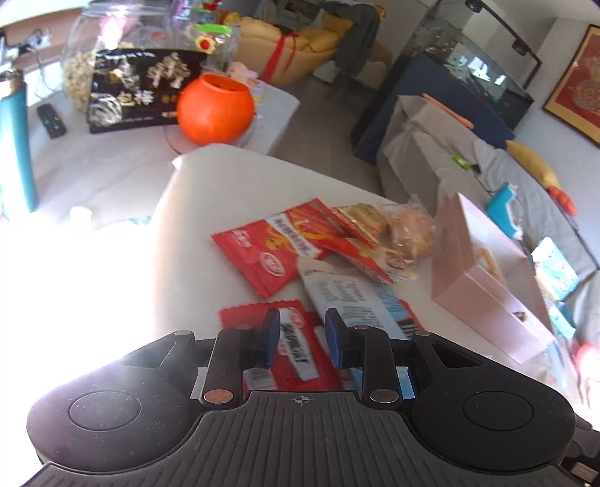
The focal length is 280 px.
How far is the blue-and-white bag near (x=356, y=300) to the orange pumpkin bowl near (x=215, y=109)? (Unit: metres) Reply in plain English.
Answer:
Around 0.404 m.
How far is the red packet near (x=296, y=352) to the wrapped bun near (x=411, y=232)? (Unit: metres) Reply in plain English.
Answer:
Around 0.185 m.
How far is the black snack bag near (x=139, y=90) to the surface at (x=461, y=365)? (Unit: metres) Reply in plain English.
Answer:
Around 0.591 m.
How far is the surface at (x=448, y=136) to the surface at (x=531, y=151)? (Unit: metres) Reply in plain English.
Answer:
Around 0.557 m.
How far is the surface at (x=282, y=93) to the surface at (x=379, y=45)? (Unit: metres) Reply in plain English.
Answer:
Around 2.134 m.
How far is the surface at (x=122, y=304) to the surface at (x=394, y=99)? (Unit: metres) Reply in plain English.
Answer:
Around 1.869 m.
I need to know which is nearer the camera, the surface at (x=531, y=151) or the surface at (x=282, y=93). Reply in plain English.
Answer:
I'd say the surface at (x=282, y=93).
